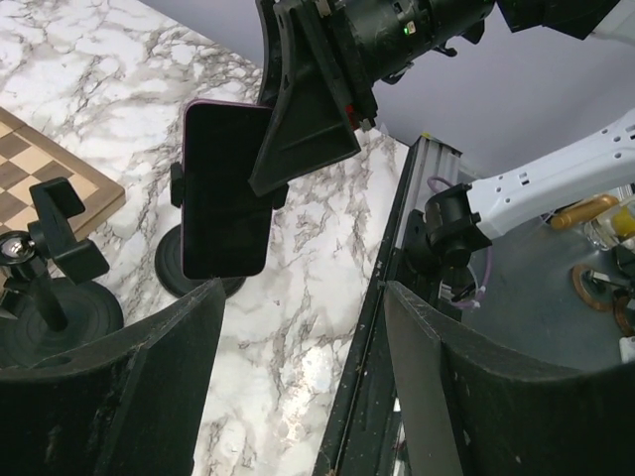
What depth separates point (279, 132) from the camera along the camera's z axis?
0.255m

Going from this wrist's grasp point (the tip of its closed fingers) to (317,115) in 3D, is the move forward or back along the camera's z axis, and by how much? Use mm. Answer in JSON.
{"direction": "forward", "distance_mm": 105}

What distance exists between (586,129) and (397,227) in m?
0.387

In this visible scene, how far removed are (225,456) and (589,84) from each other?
0.742m

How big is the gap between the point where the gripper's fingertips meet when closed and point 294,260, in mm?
382

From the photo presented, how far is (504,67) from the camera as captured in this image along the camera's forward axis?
638 mm

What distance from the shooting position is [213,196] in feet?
0.920

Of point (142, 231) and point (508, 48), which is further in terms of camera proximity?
point (508, 48)

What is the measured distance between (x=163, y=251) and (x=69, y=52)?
0.372 m

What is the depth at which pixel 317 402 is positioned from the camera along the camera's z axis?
446mm

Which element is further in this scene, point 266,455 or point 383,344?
point 383,344

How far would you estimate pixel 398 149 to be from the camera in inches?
28.80

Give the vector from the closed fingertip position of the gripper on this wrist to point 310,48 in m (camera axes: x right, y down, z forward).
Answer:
(0.001, -0.131, 0.074)

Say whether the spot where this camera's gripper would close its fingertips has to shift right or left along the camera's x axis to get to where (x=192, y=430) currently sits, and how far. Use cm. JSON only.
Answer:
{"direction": "left", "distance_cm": 3.1}

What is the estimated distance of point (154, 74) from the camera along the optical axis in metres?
0.613

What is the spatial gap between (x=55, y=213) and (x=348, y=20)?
0.749 feet

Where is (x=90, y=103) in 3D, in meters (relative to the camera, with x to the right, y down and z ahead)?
(-0.324, -0.197, 0.544)

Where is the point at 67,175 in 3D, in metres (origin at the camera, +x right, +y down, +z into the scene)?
(-0.296, -0.080, 0.452)

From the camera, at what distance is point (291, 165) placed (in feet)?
0.892

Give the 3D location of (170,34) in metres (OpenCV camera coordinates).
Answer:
(-0.263, -0.366, 0.674)

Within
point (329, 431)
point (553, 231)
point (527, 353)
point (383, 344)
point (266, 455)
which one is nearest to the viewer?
point (266, 455)

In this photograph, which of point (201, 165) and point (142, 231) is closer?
point (201, 165)

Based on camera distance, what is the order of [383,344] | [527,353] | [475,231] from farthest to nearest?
[527,353] → [383,344] → [475,231]

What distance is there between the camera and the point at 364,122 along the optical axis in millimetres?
263

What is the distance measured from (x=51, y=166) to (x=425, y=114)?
0.615 metres

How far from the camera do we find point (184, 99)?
1.995ft

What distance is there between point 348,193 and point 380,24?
1.289ft
